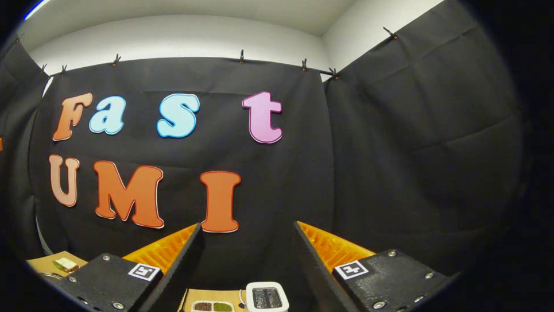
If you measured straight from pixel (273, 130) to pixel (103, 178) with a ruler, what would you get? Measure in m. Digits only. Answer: 0.746
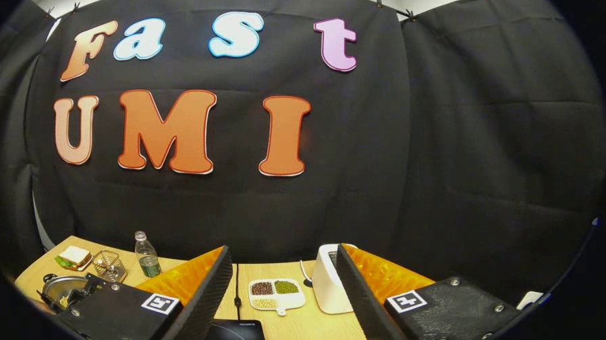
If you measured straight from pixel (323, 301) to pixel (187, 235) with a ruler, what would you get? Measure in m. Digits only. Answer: 0.527
